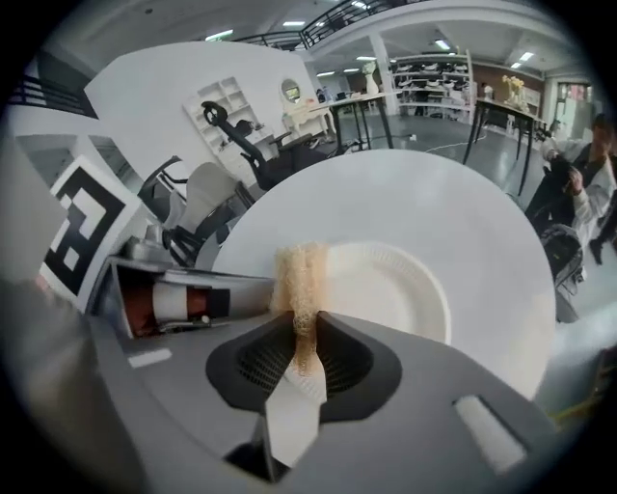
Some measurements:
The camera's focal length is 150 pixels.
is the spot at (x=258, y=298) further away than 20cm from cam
no
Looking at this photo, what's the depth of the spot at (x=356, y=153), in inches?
11.5in
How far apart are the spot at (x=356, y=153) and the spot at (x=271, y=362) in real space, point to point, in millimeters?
371mm
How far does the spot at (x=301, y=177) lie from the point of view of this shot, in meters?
0.310m
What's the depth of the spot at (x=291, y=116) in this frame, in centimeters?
204.8cm
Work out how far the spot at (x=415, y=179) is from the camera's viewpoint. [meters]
0.190m
